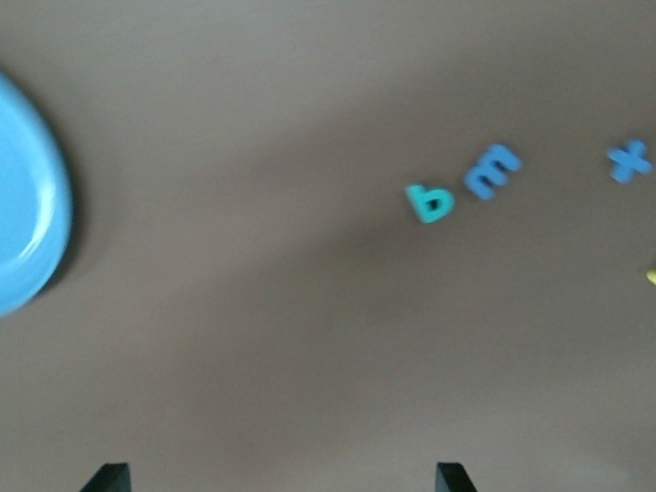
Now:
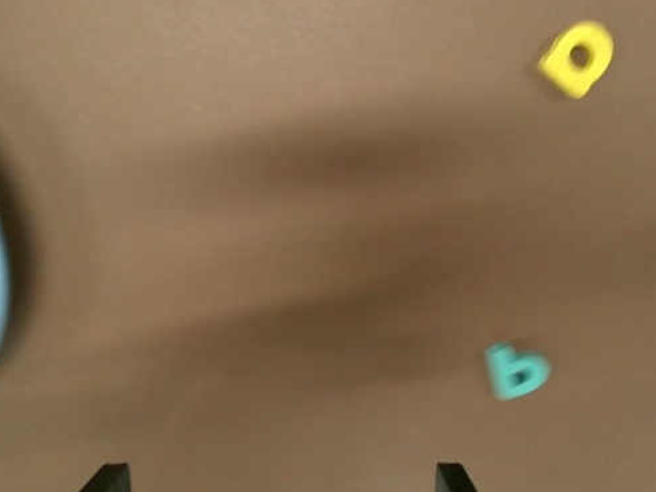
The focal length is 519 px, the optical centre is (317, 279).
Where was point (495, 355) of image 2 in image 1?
[409, 191]
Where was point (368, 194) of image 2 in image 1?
[291, 87]
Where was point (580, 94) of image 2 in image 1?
out of view
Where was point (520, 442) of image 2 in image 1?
[448, 258]
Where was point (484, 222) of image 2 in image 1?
[378, 91]
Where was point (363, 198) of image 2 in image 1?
[288, 90]
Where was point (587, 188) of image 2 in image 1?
[445, 52]
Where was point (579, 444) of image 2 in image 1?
[493, 253]
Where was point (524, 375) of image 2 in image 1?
[436, 203]
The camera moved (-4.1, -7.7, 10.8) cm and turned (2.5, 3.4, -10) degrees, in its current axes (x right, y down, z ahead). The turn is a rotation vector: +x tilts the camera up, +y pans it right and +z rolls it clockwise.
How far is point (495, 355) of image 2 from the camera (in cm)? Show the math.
Same point in image 1: (409, 191)
Lens distortion: small
Without the rotation = (409, 191) rotated by (-2.5, -3.4, 10) degrees = (389, 229)
Parallax in y = 229 - 355 = -126 px
Pixels from centre = 229 - 279 = -50 px
Depth = (focal length * move down - pixels from centre * move ahead) / parallax = (519 * (-7.7) - (-50) * 10.8) / (-126) = (-3996.3 - (-540)) / (-126) = -3456.3 / (-126) = 27.4 cm
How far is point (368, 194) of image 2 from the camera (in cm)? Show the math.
Same point in image 1: (291, 87)
Lens distortion: small
Without the rotation = (291, 87) rotated by (-2.5, -3.4, 10) degrees = (292, 108)
Parallax in y = 108 - 194 = -86 px
Pixels from centre = 108 - 279 = -171 px
Depth = (focal length * move down - pixels from centre * move ahead) / parallax = (519 * (-7.7) - (-171) * 10.8) / (-86) = (-3996.3 - (-1846.8)) / (-86) = -2149.5 / (-86) = 25.0 cm
